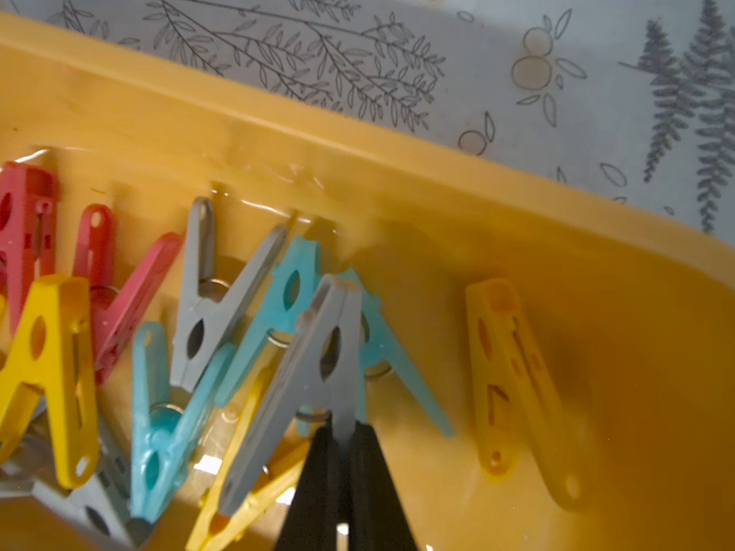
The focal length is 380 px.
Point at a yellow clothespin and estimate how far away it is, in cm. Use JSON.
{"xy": [510, 373], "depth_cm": 10.8}
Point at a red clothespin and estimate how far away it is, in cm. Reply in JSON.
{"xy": [12, 245], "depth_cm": 12.2}
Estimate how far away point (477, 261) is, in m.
0.118
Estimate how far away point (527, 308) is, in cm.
11.7
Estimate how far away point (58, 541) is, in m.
0.128
